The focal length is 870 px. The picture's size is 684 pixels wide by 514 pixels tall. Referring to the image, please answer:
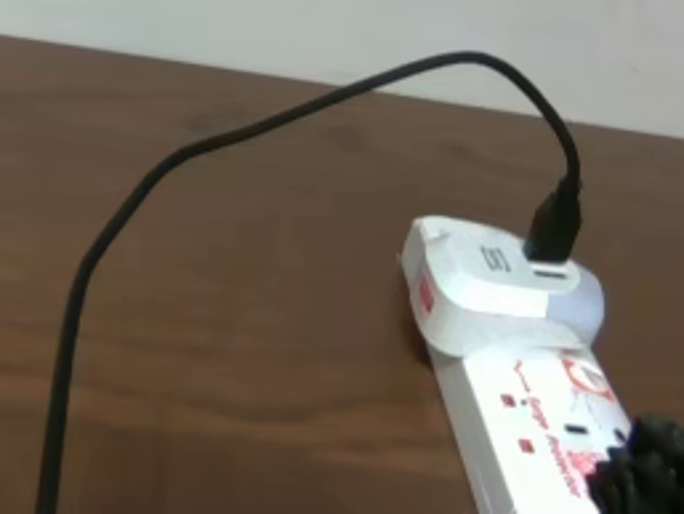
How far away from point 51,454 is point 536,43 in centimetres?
45.2

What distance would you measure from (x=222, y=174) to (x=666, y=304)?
0.759 ft

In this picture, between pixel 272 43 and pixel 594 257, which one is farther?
pixel 272 43

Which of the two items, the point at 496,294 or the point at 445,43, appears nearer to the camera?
the point at 496,294

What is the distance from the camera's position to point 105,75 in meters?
0.539

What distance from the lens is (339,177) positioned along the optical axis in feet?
1.626

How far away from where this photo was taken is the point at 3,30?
0.557m

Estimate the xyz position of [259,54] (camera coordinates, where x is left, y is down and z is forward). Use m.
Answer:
(0.057, -0.140, 0.595)

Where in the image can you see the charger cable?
(73, 334)

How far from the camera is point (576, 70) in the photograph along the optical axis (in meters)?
0.632

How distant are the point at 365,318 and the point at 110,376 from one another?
4.82 inches

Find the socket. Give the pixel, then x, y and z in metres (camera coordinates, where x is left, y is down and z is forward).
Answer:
(525, 427), at (-0.063, 0.060, 0.334)

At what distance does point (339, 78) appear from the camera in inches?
24.11

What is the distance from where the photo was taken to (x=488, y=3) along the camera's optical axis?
596mm

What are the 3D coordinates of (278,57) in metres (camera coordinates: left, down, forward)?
(0.045, -0.139, 0.598)

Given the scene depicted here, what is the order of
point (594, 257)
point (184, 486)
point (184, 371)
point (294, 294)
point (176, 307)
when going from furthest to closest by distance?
point (594, 257)
point (294, 294)
point (176, 307)
point (184, 371)
point (184, 486)

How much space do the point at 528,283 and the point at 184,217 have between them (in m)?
0.172

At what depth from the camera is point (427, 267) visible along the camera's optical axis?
360mm

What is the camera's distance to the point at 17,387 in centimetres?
31.1
